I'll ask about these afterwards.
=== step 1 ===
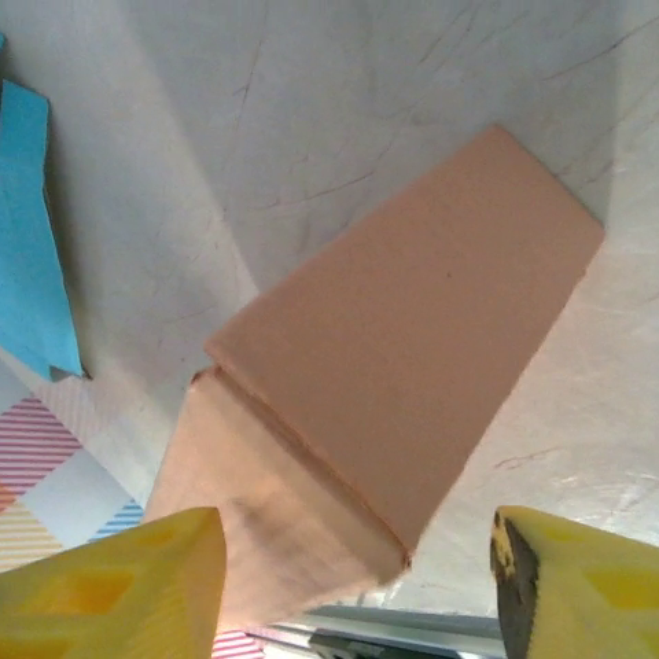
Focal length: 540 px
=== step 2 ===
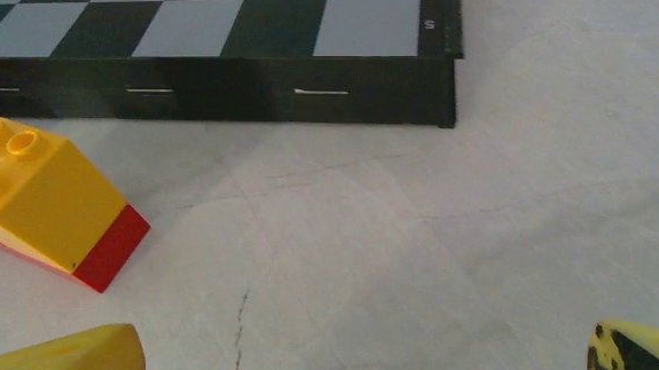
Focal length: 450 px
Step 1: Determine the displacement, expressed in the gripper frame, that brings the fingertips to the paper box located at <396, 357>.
Right by 0.6 cm, up by 3.0 cm, forward by 1.0 cm.

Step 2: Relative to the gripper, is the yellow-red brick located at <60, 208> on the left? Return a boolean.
True

